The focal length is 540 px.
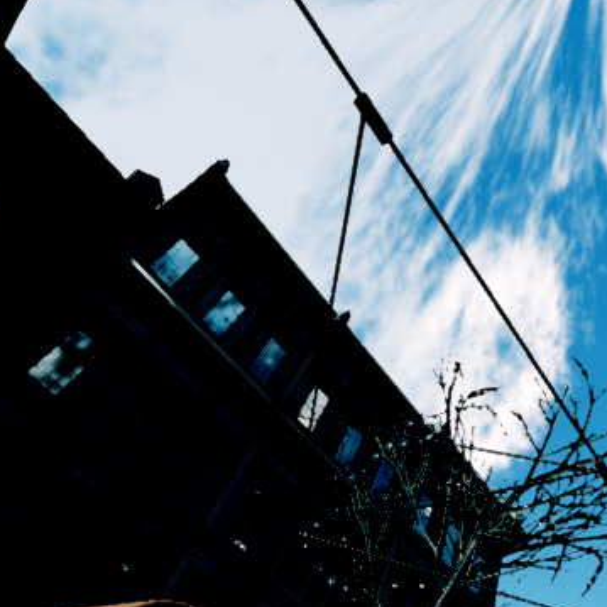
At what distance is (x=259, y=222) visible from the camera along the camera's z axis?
15.1m

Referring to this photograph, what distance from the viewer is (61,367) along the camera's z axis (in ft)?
35.3

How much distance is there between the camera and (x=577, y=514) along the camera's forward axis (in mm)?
9392

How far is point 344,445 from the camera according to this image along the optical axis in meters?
14.9

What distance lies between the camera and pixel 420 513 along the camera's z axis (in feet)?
50.8

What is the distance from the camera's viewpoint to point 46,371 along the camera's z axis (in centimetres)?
1056

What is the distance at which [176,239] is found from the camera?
1397 cm

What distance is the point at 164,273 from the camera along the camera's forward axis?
525 inches

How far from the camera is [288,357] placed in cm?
1481
